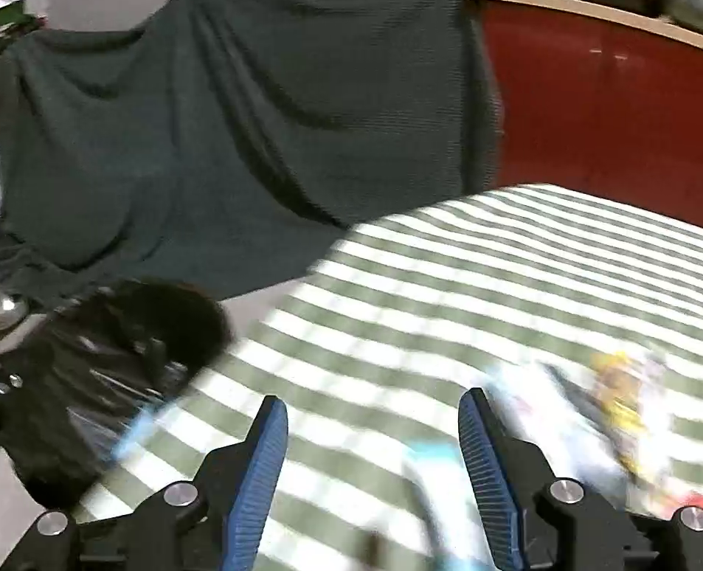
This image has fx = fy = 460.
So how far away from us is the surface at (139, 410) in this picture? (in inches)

15.8

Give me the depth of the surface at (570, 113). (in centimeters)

108.4

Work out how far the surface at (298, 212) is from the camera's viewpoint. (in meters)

1.479

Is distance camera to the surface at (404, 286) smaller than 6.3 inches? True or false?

false

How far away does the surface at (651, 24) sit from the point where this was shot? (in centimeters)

83.8

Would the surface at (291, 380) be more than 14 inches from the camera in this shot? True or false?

false

